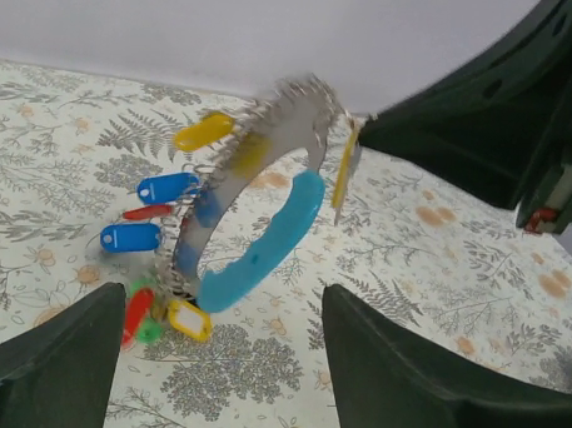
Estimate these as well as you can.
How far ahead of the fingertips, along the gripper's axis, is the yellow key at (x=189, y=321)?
Around 0.102 m forward.

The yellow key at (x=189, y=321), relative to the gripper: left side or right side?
The answer is left.

